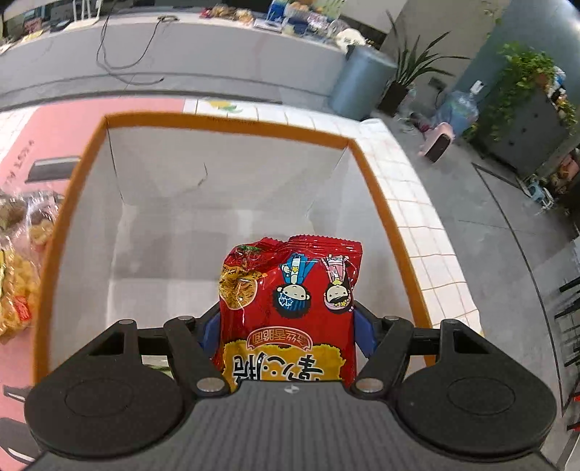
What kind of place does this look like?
An indoor room, perhaps a workspace
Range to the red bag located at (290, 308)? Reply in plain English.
From the viewpoint of this photo, the red bag located at (290, 308) is 11.5 centimetres away.
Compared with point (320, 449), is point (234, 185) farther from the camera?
yep
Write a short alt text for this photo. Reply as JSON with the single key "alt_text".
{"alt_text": "A black gripper holds a red snack packet with cartoon characters above an open box."}
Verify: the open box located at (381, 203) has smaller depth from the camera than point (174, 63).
yep
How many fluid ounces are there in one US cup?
8 fluid ounces
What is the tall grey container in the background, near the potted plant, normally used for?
Holding rubbish
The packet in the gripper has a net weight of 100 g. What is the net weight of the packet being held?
100 g
